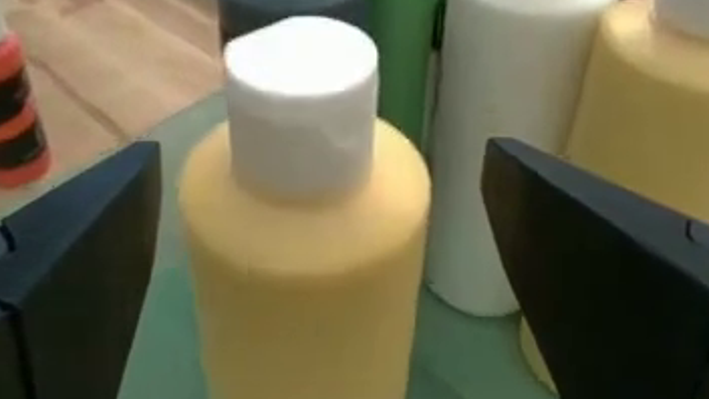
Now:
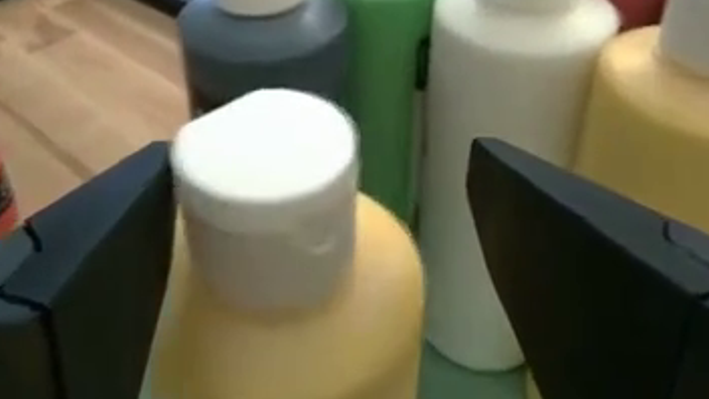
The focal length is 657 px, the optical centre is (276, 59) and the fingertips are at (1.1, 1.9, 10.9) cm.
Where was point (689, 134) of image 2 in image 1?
[677, 85]
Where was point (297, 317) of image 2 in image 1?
[317, 205]
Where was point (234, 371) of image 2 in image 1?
[261, 244]
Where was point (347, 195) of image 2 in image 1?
[368, 108]
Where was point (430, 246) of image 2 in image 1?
[436, 187]
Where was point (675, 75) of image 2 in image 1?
[667, 35]
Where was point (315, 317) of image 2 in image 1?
[332, 208]
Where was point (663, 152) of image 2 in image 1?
[653, 102]
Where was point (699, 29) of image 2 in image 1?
out of view
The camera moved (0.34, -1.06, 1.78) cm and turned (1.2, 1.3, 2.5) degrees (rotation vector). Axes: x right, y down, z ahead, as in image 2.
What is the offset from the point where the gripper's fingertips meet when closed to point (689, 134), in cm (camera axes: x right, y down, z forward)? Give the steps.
In image 1: (677, 85)
Lens distortion: small
Without the rotation = (677, 85) rotated by (-1.2, -1.3, -2.5) degrees = (658, 81)
Parallax in y = 81 - 134 = -53 px
Pixels from centre = 81 - 59 = 22 px
Depth = (focal length * move down - pixels from centre * move ahead) / parallax = (657 * (-1.06) - 22 * 1.78) / (-53) = (-696.42 - 39.16) / (-53) = -735.58 / (-53) = 13.9 cm
Right of the camera ≈ 8.9 cm
Down from the camera ≈ 1.6 cm
From the fingertips = (right, down, depth) - fingertips = (8.9, 1.6, 13.9) - (1.1, 1.9, 10.9) = (7.8, -0.3, 3.0) cm
Between the fingers? no
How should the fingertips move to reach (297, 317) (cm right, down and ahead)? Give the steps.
In image 1: (317, 205)
Lens distortion: small
Without the rotation = (317, 205) rotated by (-1.2, -1.3, -2.5) degrees = (309, 218)
Parallax in y = 218 - 317 = -99 px
Pixels from centre = 218 - 59 = 159 px
Depth = (focal length * move down - pixels from centre * move ahead) / parallax = (657 * (-1.06) - 159 * 1.78) / (-99) = (-696.42 - 283.02) / (-99) = -979.44 / (-99) = 9.9 cm
Right of the camera = (x - centre x) * depth / focal length = (297 - 276) * 9.9 / 657 = 0.3 cm
Down from the camera = (y - centre y) * depth / focal length = (317 - 59) * 9.9 / 657 = 3.9 cm
From the fingertips = (right, down, depth) - fingertips = (0.3, 3.9, 9.9) - (1.1, 1.9, 10.9) = (-0.8, 2.0, -1.0) cm
Between the fingers? maybe
